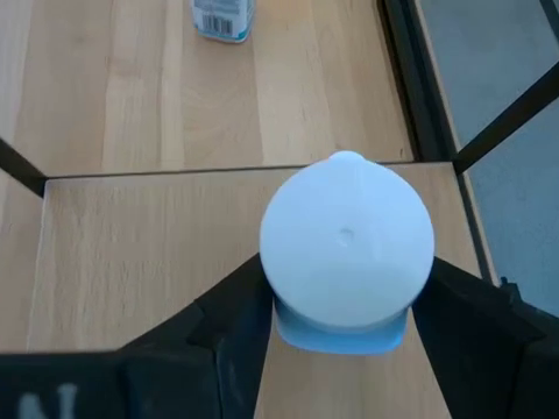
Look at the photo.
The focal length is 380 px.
Question: Okay, how far behind point (532, 98) does point (490, 93) sit? No need to be exact. Tell me briefly.
Answer: Approximately 115 centimetres.

Question: Find the distance between point (537, 162) and the camera. No need to be exact. Tell me briefly.
Answer: Roughly 120 centimetres.

Question: how about point (303, 327), is it farther than 19 centimetres from the camera
Reply YES or NO.
Answer: NO

Question: Please tell me the depth of point (405, 30) as seen from the camera. No need to be exact. Tell me briefly.
Answer: 26 centimetres.

Question: What is the depth value of point (185, 89)? No need to be exact. Tell me briefly.
Answer: 25 centimetres from the camera.

Question: Let me check the distance from point (303, 327) to point (185, 89). No need to be exact. Answer in a sentence.
Answer: That's roughly 20 centimetres.

Question: Depth estimate for point (205, 41), please. No need to be exact. Answer in a sentence.
Answer: I'd estimate 26 centimetres.

Question: Please estimate how far point (205, 41) lies from point (405, 30). No need to be exact. Answer in a sentence.
Answer: I'd say 14 centimetres.

